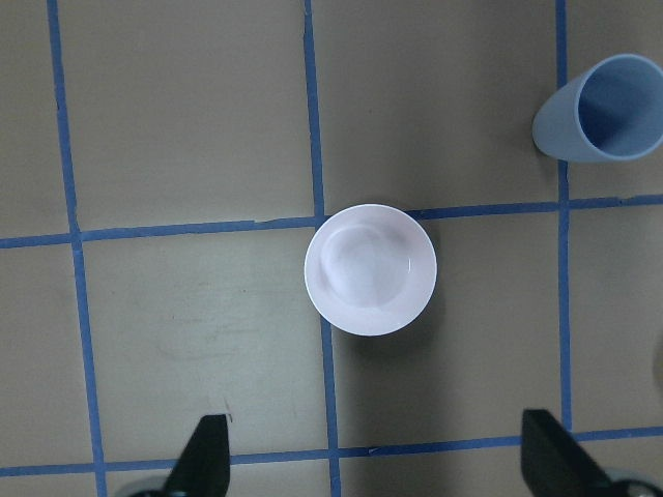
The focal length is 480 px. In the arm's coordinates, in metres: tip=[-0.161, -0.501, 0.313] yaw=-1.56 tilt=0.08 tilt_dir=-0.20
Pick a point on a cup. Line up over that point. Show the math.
Cup: at (604, 118)
Spot straight below the gripper: (344, 295)
Offset right in the picture ≈ 0.237 m
Offset up in the picture ≈ 0.160 m
Picture right, in the arm's axes = (cos(yaw), sin(yaw)) = (cos(-1.56), sin(-1.56)) = (0.011, -1.000)
Picture up, in the arm's axes = (-sin(yaw), cos(yaw)) = (1.000, 0.011)
Move = offset right × picture right + offset up × picture up = 0.237 × (0.011, -1.000) + 0.160 × (1.000, 0.011) = (0.163, -0.235) m
Target = tip + move = (-0.161, -0.501) + (0.163, -0.235) = (0.002, -0.736) m
Length of the move = √(0.163² + (-0.235)²) = 0.286 m
Lined up to begin with (within 0.02 m)? 0.286 ≥ 0.02, so no
